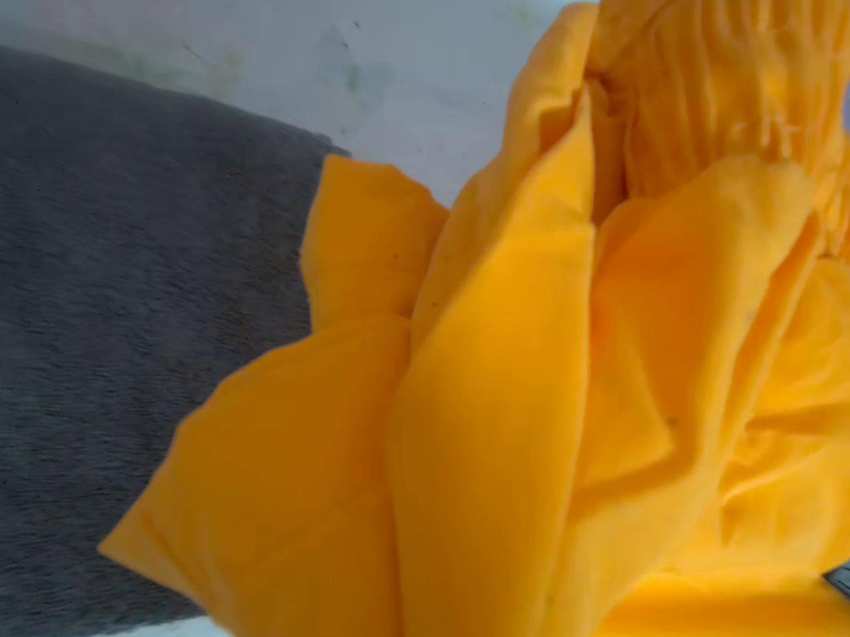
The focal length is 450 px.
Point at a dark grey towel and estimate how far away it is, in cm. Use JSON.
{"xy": [66, 215], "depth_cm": 16.8}
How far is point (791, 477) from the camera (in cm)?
11.8
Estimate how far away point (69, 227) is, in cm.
16.8
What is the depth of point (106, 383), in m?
0.172
